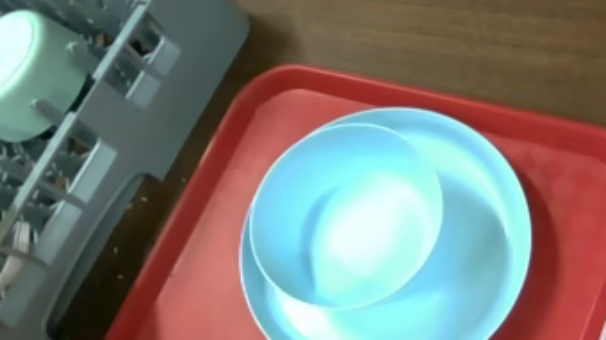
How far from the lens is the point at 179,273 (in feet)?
1.401

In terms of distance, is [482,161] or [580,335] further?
[482,161]

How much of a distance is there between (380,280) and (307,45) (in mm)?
213

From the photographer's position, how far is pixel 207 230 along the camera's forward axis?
435 mm

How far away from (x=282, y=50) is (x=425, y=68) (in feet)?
0.406

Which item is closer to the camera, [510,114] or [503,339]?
[503,339]

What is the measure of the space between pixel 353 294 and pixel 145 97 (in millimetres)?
202

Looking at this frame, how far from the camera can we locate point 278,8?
0.513 m

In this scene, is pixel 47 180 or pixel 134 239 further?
pixel 134 239

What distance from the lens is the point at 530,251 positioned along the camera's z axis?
32.9 cm

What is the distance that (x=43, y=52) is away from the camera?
45.3cm

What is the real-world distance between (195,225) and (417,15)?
0.771 ft

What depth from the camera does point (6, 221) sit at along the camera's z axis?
37.8 centimetres

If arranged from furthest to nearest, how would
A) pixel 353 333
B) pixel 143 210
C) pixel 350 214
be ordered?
1. pixel 143 210
2. pixel 350 214
3. pixel 353 333

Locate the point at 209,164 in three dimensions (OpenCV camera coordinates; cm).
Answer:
(-7.3, -0.4, 45.0)

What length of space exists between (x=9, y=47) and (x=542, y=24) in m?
0.413

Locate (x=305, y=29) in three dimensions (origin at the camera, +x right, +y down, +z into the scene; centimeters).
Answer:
(0.2, -11.7, 49.0)

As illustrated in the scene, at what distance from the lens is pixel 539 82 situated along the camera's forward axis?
39.3 centimetres

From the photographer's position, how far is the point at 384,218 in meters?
0.382

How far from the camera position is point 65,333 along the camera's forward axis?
1.395 ft

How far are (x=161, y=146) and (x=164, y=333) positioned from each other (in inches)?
5.60

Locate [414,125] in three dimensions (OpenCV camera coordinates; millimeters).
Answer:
(74, -29, 394)

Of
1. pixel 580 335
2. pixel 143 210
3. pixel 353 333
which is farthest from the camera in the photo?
pixel 143 210
